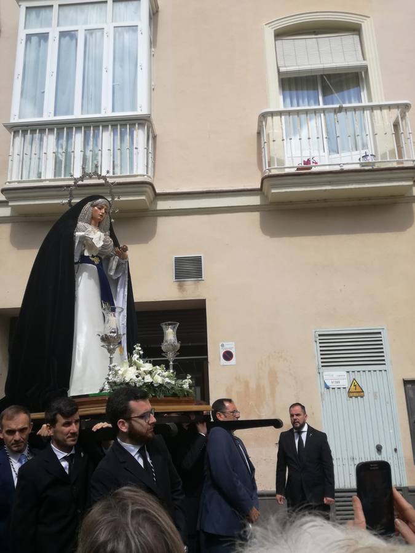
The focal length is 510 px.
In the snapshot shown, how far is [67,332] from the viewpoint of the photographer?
14.8ft

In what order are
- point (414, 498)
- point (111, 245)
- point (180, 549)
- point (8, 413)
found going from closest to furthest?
point (180, 549) < point (8, 413) < point (111, 245) < point (414, 498)

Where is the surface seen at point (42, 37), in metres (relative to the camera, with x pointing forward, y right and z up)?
(8.96, -2.93, 4.24)

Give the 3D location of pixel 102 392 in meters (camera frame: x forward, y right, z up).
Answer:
(3.80, -0.79, -0.88)

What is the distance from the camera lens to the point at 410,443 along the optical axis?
23.4 feet

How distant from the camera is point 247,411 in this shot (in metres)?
7.38

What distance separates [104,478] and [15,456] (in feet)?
3.18

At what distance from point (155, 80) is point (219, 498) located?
7384 mm

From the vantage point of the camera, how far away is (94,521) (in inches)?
47.8

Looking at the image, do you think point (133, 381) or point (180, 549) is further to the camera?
point (133, 381)

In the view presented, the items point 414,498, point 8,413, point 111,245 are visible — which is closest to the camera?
point 8,413

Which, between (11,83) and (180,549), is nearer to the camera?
(180,549)

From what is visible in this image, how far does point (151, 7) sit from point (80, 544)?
9.56 meters

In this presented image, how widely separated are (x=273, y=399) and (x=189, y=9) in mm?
7050

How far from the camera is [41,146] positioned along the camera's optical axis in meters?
8.36

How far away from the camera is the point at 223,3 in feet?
30.3

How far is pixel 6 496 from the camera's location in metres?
3.18

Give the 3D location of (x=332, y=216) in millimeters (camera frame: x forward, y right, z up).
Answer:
(8172, 2016, 968)

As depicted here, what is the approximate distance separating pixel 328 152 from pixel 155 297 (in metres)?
3.74

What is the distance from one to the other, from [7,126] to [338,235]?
572 cm

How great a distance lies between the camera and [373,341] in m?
7.57

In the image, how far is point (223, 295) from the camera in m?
7.91

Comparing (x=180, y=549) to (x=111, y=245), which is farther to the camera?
(x=111, y=245)
